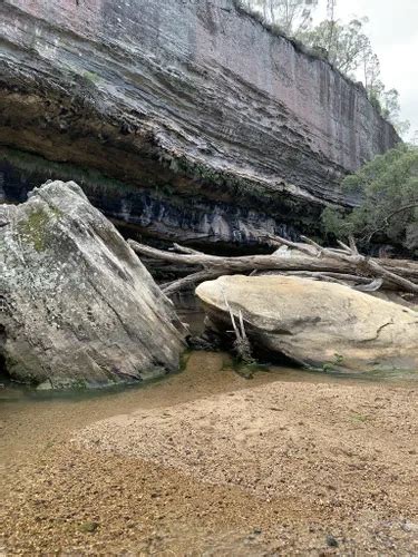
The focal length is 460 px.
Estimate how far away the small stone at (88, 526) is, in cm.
215.7
